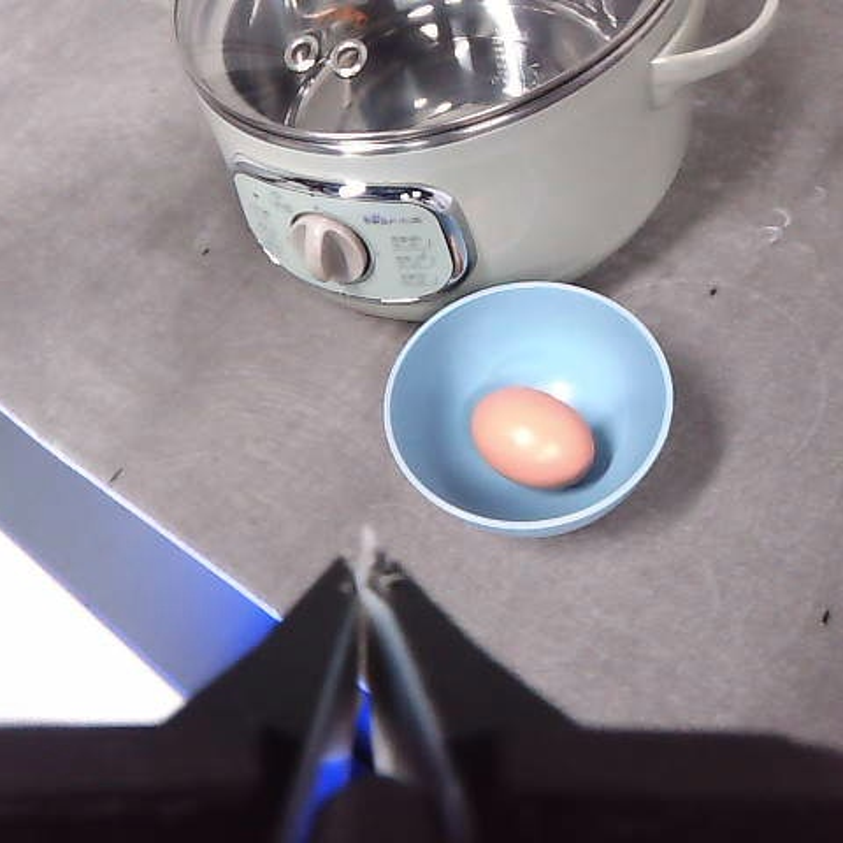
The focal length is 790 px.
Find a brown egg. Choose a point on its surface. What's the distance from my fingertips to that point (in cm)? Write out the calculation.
Where the fingertips would meet: at (364, 571), depth ~ 13.4 cm
Brown egg: at (533, 438), depth ~ 34.6 cm
Ahead = object depth - fingertip depth = 34.6 - 13.4 = 21.2 cm
Right of the fingertips ~ 7.3 cm
Down from the fingertips ~ -1.7 cm
Straight-line distance = sqrt(ahead**2 + right**2 + down**2) = sqrt(21.2**2 + 7.3**2 + (-1.7)**2) = 22.5 cm
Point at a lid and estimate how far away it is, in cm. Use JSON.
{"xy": [299, 69], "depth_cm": 43.2}
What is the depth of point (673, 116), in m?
0.358
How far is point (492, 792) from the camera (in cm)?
6.0
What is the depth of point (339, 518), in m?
0.391
